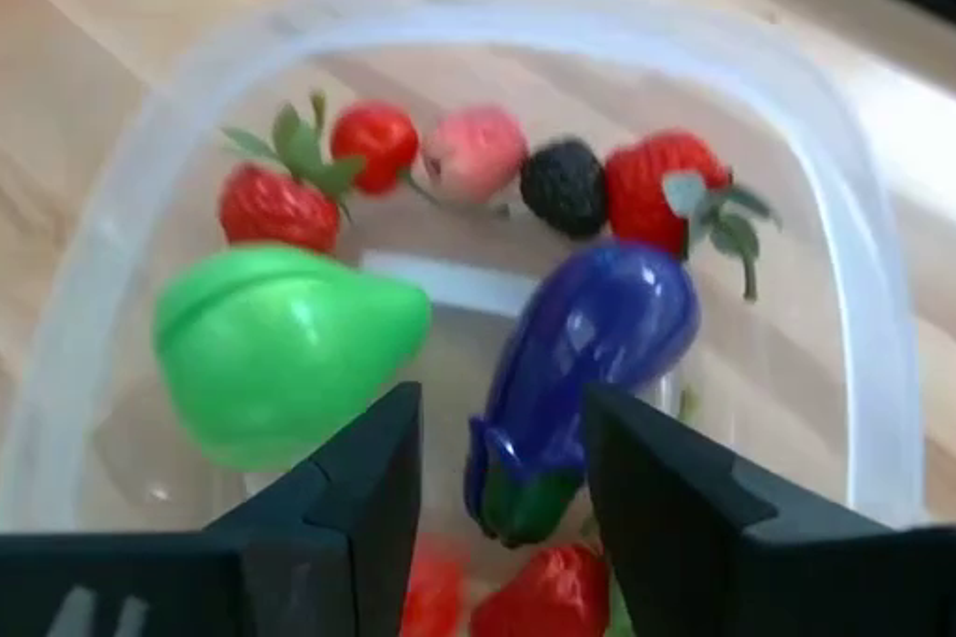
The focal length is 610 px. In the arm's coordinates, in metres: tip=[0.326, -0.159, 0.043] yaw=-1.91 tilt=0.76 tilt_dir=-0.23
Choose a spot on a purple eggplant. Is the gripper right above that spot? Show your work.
Purple eggplant: at (613, 318)
Going straight down, the gripper lands at: (510, 428)
Gap right in the image ≈ 0.022 m
Gap up in the image ≈ 0.022 m
Image right, in the arm's axes = (cos(yaw), sin(yaw)) = (cos(-1.91), sin(-1.91)) = (-0.333, -0.943)
Image up, in the arm's axes = (-sin(yaw), cos(yaw)) = (0.943, -0.333)
Move = gap right · image right + gap up · image up = 0.022 · (-0.333, -0.943) + 0.022 · (0.943, -0.333) = (0.013, -0.028) m
Goal = tip + move = (0.326, -0.159) + (0.013, -0.028) = (0.339, -0.187) m
Length of the move = √(0.013² + (-0.028)²) = 0.031 m
Lined up (within 0.02 m)? 0.031 ≥ 0.02, so no
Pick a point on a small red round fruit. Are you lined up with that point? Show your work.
Small red round fruit: at (376, 135)
Going straight down, the gripper lands at: (510, 428)
Gap right in the image ≈ -0.034 m
Gap up in the image ≈ 0.081 m
Image right, in the arm's axes = (cos(yaw), sin(yaw)) = (cos(-1.91), sin(-1.91)) = (-0.333, -0.943)
Image up, in the arm's axes = (-sin(yaw), cos(yaw)) = (0.943, -0.333)
Move = gap right · image right + gap up · image up = -0.034 · (-0.333, -0.943) + 0.081 · (0.943, -0.333) = (0.088, 0.005) m
Goal = tip + move = (0.326, -0.159) + (0.088, 0.005) = (0.414, -0.154) m
Length of the move = √(0.088² + 0.005²) = 0.088 m
Lined up (within 0.02 m)? 0.088 ≥ 0.02, so no
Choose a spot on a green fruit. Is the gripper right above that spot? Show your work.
Green fruit: at (288, 331)
Going straight down, the gripper lands at: (510, 428)
Gap right in the image ≈ -0.043 m
Gap up in the image ≈ 0.017 m
Image right, in the arm's axes = (cos(yaw), sin(yaw)) = (cos(-1.91), sin(-1.91)) = (-0.333, -0.943)
Image up, in the arm's axes = (-sin(yaw), cos(yaw)) = (0.943, -0.333)
Move = gap right · image right + gap up · image up = -0.043 · (-0.333, -0.943) + 0.017 · (0.943, -0.333) = (0.030, 0.035) m
Goal = tip + move = (0.326, -0.159) + (0.030, 0.035) = (0.356, -0.124) m
Length of the move = √(0.030² + 0.035²) = 0.046 m
Lined up (within 0.02 m)? 0.046 ≥ 0.02, so no
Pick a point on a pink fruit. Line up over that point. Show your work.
Pink fruit: at (475, 144)
Going straight down, the gripper lands at: (510, 428)
Gap right in the image ≈ -0.007 m
Gap up in the image ≈ 0.078 m
Image right, in the arm's axes = (cos(yaw), sin(yaw)) = (cos(-1.91), sin(-1.91)) = (-0.333, -0.943)
Image up, in the arm's axes = (-sin(yaw), cos(yaw)) = (0.943, -0.333)
Move = gap right · image right + gap up · image up = -0.007 · (-0.333, -0.943) + 0.078 · (0.943, -0.333) = (0.076, -0.019) m
Goal = tip + move = (0.326, -0.159) + (0.076, -0.019) = (0.402, -0.178) m
Length of the move = √(0.076² + (-0.019)²) = 0.078 m
Lined up to begin with (within 0.02 m)? 0.078 ≥ 0.02, so no
